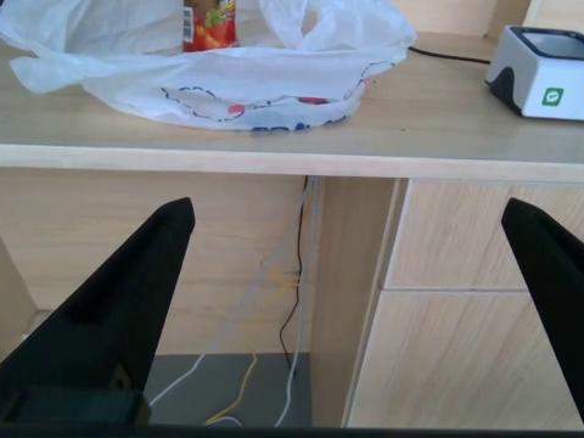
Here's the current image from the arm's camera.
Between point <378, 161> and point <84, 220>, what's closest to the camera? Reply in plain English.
Point <378, 161> is closest.
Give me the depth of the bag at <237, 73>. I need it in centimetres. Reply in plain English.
Approximately 31.9 centimeters.
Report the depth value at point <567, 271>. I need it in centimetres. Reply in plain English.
About 9.2 centimeters from the camera.
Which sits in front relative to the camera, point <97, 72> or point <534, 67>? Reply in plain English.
Point <97, 72> is nearer the lens.
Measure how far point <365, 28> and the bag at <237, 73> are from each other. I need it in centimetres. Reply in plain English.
Approximately 14.0 centimeters.
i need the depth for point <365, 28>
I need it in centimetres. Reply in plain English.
37.3 centimeters from the camera.
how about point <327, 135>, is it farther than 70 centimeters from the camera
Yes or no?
No
